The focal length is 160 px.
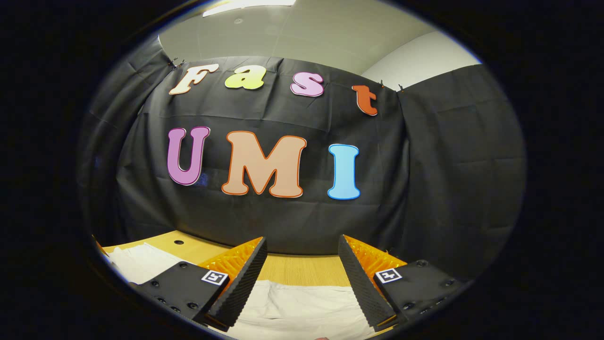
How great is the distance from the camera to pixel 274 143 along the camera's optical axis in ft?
2.122

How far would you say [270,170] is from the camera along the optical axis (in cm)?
62.9

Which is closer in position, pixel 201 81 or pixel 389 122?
pixel 201 81

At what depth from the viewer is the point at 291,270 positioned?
504mm

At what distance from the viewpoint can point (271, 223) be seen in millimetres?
628

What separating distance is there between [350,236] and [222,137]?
0.832 metres

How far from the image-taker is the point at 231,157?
0.594m

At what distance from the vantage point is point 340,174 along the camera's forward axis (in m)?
0.712

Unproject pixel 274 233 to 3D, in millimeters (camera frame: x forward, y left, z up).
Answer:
(629, 127, -311)

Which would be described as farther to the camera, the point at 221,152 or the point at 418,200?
the point at 418,200

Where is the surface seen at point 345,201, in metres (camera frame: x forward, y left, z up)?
(0.700, -0.208, -0.155)

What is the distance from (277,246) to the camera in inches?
24.92

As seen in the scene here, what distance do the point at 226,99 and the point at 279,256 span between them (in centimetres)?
92.2

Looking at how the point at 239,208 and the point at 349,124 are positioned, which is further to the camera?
the point at 349,124

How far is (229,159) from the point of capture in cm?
59.7

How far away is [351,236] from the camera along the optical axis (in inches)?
27.24

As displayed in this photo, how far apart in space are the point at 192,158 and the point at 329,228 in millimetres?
737

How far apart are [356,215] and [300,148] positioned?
466mm

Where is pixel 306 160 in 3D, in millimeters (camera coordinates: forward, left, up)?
(678, -17, 68)

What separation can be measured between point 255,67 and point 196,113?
47.5 centimetres

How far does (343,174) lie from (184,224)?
87.7 centimetres
